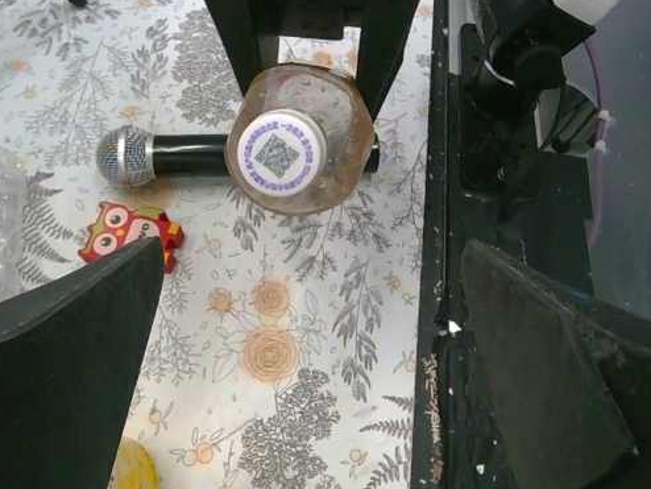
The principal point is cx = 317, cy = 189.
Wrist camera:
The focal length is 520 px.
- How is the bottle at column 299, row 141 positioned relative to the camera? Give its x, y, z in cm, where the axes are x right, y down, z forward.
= [-0.6, -1.6, 17.6]
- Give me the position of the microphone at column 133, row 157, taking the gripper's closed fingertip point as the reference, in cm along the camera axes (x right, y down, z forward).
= [-14.2, -4.3, 25.4]
